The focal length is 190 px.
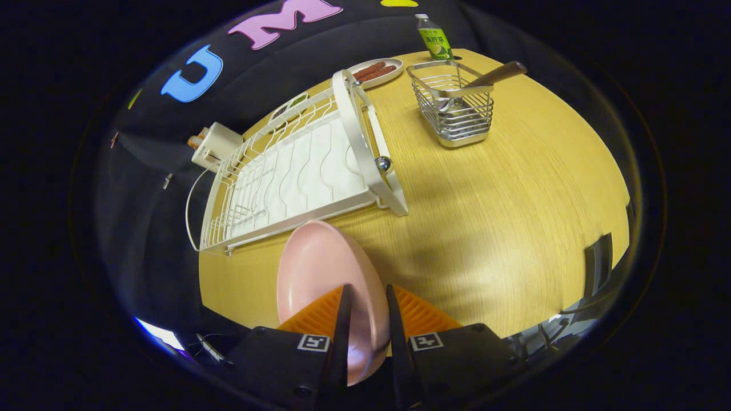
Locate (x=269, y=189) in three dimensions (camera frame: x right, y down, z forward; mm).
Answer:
(-188, -51, 313)

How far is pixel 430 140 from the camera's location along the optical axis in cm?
20.7

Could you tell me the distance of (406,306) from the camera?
0.104 m

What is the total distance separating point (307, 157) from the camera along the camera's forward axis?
291mm

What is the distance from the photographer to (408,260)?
0.554 feet

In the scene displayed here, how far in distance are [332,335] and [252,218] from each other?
319 mm

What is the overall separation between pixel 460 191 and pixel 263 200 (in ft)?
1.016

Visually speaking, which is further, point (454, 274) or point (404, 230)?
point (404, 230)

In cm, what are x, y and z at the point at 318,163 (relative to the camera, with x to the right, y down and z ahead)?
(-8.0, -8.8, 27.3)

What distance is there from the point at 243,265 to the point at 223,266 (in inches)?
4.44

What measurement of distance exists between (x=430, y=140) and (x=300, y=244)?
21.0 cm

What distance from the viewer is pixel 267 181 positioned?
32.4cm

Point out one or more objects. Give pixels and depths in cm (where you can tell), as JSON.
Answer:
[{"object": "rack", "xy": [297, 171], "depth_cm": 29.0}, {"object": "basket", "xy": [454, 106], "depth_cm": 18.3}, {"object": "spoon", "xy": [491, 77]}, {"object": "counter", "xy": [485, 228], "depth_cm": 14.8}]

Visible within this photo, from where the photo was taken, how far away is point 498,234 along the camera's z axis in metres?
0.141

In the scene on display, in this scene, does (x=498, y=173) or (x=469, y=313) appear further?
(x=498, y=173)

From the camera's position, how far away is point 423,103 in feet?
0.585

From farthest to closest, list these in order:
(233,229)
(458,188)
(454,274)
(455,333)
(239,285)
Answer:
1. (233,229)
2. (239,285)
3. (458,188)
4. (454,274)
5. (455,333)

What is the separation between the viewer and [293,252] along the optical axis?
0.200 meters
